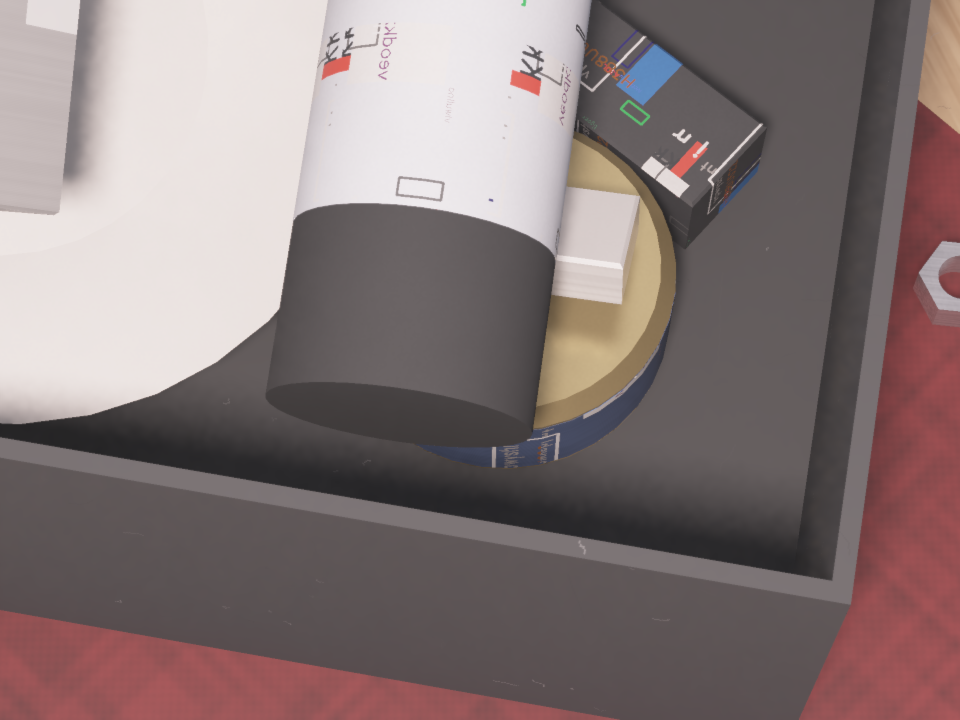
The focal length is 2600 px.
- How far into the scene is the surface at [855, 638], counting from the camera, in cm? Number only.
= 64.1
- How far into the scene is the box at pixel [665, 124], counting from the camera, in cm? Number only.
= 66.1
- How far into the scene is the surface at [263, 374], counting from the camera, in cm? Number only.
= 66.4
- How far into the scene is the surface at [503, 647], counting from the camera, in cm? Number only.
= 59.3
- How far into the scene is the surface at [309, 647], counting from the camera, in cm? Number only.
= 62.3
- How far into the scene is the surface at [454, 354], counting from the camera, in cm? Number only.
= 55.3
